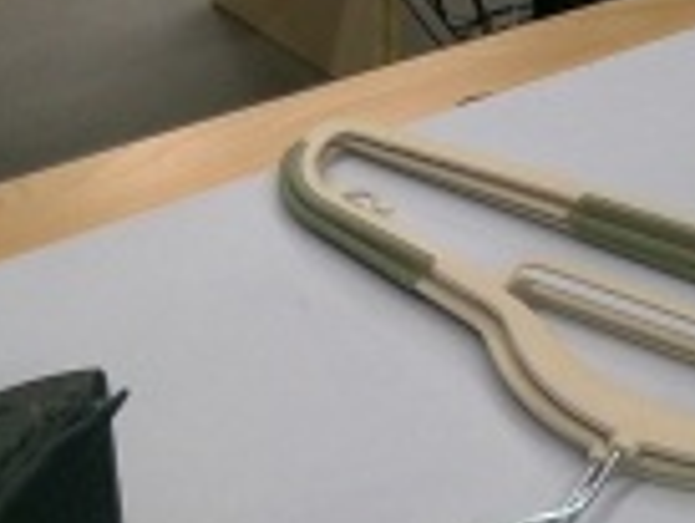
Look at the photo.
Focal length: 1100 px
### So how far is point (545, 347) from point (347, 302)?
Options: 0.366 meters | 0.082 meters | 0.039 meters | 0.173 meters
0.082 meters

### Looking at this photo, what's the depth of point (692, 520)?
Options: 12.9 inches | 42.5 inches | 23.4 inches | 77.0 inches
12.9 inches

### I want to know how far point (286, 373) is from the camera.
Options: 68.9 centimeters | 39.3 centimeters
39.3 centimeters

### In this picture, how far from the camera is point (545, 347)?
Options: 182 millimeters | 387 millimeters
387 millimeters

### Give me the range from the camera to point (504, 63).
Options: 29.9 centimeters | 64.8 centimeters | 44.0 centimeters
64.8 centimeters

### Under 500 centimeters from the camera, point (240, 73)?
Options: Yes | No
Yes

